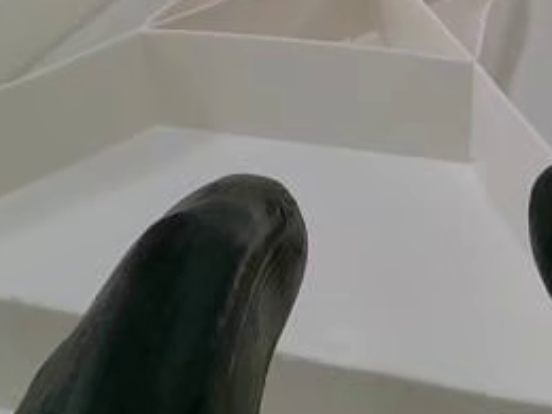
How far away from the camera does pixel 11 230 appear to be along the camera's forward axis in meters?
0.220

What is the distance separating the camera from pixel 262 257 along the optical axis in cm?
8.5

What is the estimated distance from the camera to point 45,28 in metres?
0.291

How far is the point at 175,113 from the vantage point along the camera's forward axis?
25.1 cm

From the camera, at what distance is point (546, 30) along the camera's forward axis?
0.269 m

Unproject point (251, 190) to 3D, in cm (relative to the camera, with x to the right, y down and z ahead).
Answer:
(-0.3, -0.2, 9.4)

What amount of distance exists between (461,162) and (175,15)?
0.097m

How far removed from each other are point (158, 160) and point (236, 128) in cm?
2.4

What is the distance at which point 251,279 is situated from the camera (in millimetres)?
81

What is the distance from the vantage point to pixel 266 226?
88 millimetres

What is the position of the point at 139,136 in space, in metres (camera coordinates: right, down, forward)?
(-0.040, -0.021, 0.251)

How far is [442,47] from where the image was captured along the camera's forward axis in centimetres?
22.9

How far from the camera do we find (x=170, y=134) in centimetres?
25.0

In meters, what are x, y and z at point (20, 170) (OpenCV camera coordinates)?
(-0.068, -0.010, 0.232)
